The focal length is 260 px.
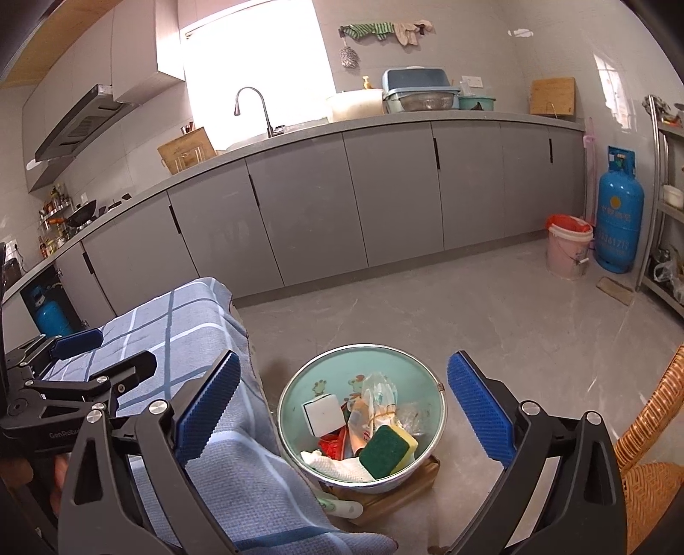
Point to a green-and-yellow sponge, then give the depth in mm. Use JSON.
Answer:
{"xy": [387, 449], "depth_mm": 270}

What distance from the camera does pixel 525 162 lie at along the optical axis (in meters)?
1.074

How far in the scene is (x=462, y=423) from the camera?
0.581 m

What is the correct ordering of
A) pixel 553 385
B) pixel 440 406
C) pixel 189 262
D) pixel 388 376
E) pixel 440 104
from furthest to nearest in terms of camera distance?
pixel 189 262
pixel 440 104
pixel 553 385
pixel 388 376
pixel 440 406

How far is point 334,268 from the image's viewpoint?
1277mm

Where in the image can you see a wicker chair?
(650, 427)

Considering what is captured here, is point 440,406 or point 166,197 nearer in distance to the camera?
point 440,406

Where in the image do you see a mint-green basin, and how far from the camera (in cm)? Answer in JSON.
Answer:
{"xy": [324, 375], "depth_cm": 40.1}

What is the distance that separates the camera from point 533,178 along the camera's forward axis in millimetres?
1120

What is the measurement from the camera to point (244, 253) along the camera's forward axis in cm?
119.1

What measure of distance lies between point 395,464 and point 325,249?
1.045 metres

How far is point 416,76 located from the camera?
3.704ft

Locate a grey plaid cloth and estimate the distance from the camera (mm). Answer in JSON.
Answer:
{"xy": [192, 315], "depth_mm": 389}

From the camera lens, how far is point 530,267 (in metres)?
1.117

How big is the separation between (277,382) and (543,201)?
169.1 centimetres

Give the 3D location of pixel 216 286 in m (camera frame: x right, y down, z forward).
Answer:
(-0.301, 0.014, 0.584)

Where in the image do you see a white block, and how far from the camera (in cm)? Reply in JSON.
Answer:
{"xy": [322, 415], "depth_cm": 37.0}

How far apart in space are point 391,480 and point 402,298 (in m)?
0.974

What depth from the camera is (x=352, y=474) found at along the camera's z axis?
0.902 feet

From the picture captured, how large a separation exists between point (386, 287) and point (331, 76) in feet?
4.348

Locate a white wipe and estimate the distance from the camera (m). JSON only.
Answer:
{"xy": [337, 467], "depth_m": 0.275}

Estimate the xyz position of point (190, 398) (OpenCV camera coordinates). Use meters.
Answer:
(-0.053, 0.041, 0.074)

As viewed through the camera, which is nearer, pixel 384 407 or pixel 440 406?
pixel 440 406
